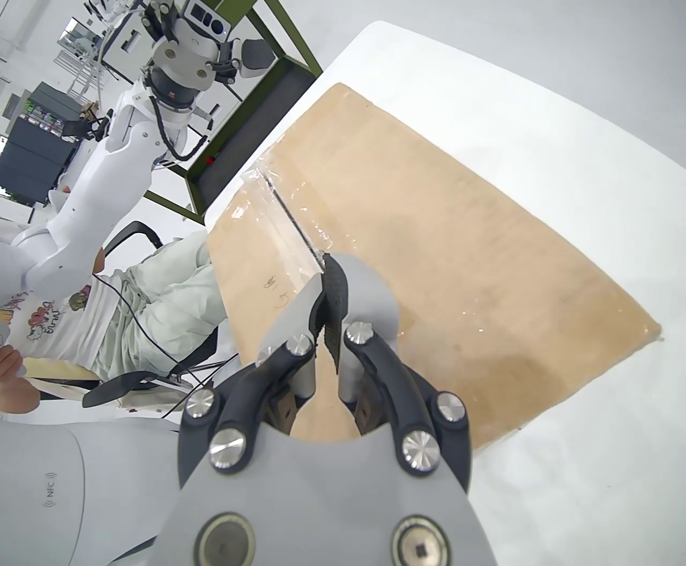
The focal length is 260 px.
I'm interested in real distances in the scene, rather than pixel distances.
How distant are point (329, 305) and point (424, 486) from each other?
74mm

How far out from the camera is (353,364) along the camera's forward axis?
8.3cm

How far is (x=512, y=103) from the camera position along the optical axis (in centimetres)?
31.1

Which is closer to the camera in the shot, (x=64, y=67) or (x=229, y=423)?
(x=229, y=423)

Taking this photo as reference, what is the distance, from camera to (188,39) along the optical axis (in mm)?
276

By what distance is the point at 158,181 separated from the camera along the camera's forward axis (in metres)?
2.494

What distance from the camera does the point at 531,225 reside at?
0.135 metres

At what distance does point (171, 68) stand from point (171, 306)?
541mm

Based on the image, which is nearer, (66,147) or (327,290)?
(327,290)

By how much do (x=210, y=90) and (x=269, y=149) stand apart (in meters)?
1.566

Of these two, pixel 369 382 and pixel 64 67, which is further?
pixel 64 67

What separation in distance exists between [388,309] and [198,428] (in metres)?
0.069

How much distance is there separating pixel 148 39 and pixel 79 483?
1.694 m

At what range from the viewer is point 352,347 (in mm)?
81

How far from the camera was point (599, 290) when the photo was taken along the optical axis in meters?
0.112

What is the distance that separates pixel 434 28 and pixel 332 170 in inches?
62.98

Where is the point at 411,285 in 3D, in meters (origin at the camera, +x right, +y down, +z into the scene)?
(0.051, 0.009, 0.162)

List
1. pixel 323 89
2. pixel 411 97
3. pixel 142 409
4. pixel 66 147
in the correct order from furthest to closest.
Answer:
1. pixel 66 147
2. pixel 142 409
3. pixel 323 89
4. pixel 411 97

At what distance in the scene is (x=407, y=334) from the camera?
15.5 centimetres

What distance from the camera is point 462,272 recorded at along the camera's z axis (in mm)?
148

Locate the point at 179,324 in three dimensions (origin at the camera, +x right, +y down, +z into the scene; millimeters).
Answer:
(-386, 135, 645)

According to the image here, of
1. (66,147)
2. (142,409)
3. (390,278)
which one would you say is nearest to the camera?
(390,278)

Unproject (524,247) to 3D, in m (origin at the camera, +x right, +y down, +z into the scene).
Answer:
(0.106, -0.013, 0.134)
